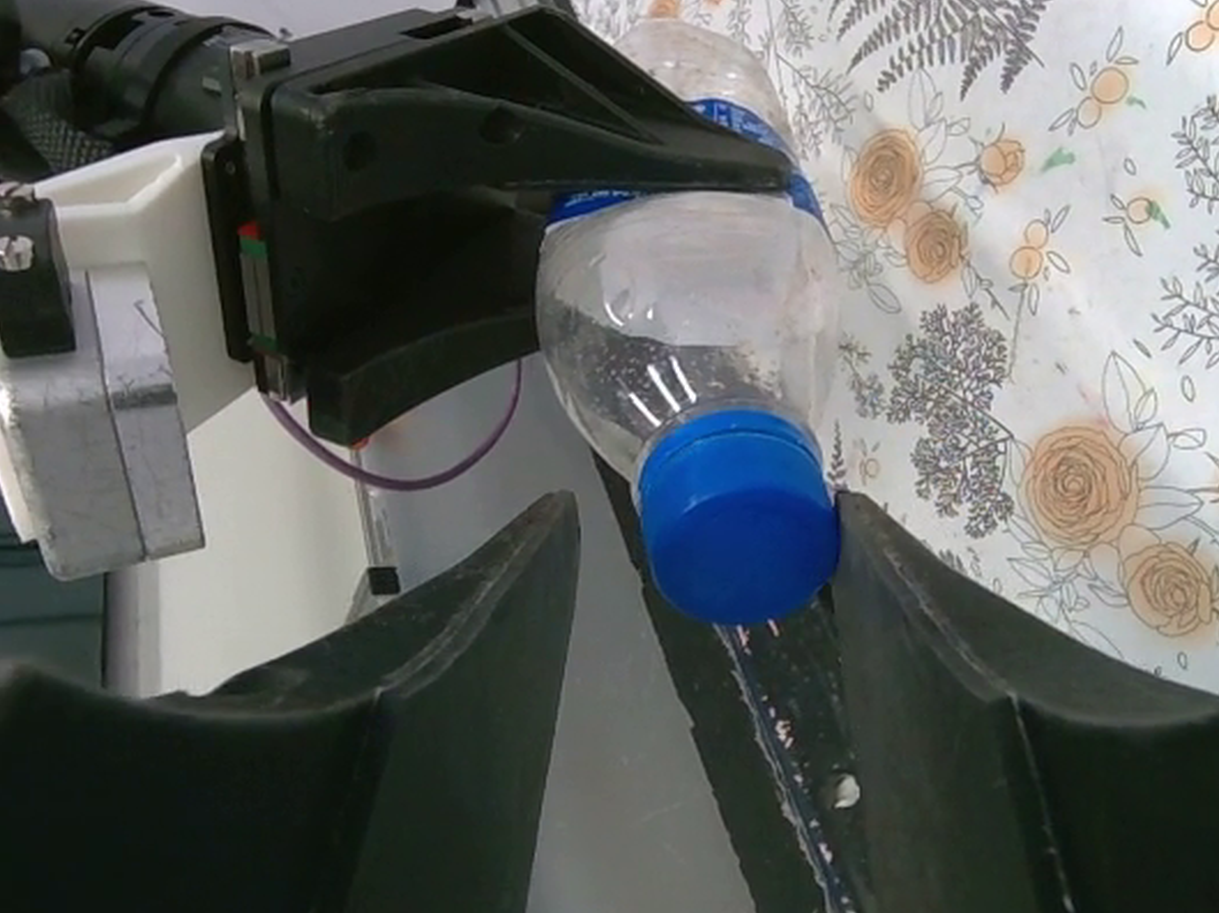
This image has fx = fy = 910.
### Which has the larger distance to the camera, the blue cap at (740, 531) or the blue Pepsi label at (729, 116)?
The farther one is the blue Pepsi label.

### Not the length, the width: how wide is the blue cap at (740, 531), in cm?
Maybe 2.9 centimetres.

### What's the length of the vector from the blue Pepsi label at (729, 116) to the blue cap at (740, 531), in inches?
approx 6.0 inches

